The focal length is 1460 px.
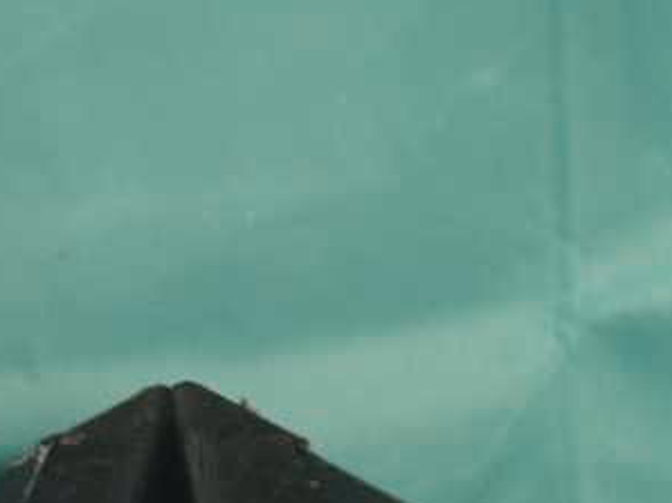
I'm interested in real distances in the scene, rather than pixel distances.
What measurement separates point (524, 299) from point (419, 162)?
0.043 metres

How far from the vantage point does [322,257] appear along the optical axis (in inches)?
13.76

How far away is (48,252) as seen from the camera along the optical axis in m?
0.339

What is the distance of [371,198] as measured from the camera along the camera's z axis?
1.143 feet

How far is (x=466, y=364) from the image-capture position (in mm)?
361

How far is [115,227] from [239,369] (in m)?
0.046

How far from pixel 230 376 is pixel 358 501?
0.241 meters

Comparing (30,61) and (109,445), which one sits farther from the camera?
(30,61)

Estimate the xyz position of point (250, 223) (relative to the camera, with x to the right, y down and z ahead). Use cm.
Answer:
(-2.0, -0.7, 34.5)

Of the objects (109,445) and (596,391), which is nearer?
(109,445)

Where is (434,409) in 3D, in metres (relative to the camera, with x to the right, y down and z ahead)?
(0.024, 0.039, 0.362)

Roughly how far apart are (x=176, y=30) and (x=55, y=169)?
42 mm

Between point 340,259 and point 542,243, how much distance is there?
0.049 metres

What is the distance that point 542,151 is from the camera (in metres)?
0.353

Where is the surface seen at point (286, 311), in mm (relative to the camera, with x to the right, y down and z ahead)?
(-12, 14, 351)

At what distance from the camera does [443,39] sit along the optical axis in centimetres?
34.3

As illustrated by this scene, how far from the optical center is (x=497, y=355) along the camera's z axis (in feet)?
1.187

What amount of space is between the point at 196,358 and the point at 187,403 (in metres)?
0.207

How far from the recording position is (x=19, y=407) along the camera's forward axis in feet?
1.133

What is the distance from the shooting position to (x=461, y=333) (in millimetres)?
359
